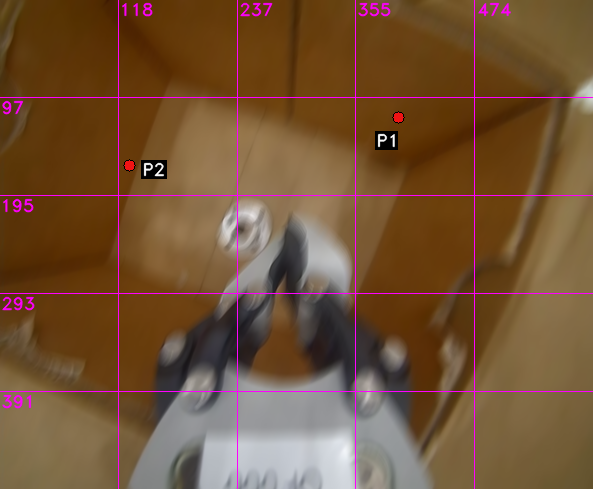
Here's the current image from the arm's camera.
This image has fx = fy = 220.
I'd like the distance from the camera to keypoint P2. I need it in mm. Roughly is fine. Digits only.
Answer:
235
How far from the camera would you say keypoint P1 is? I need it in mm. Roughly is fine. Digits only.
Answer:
167
